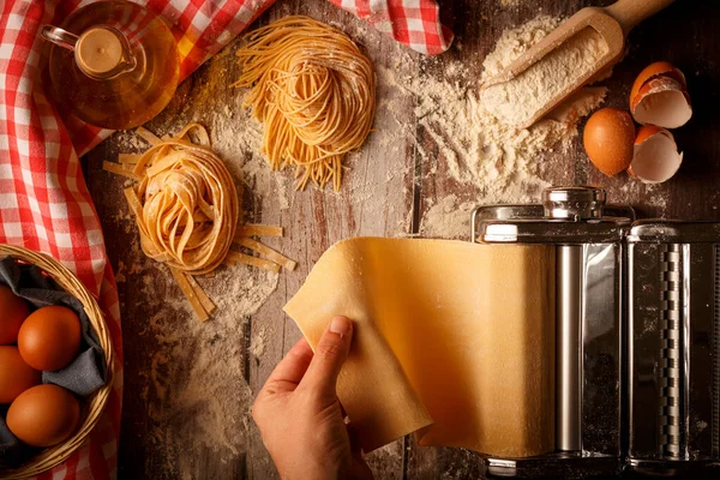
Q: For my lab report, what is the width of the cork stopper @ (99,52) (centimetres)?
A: 3.4 centimetres
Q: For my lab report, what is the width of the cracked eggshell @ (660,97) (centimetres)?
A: 4.2 centimetres
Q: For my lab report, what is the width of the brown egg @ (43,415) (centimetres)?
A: 4.3 centimetres
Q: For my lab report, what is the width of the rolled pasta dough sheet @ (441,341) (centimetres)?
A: 15.8 centimetres
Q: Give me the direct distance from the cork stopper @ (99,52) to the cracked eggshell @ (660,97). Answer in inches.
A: 15.9 inches
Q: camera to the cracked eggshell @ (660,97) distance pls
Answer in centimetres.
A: 70.5 centimetres
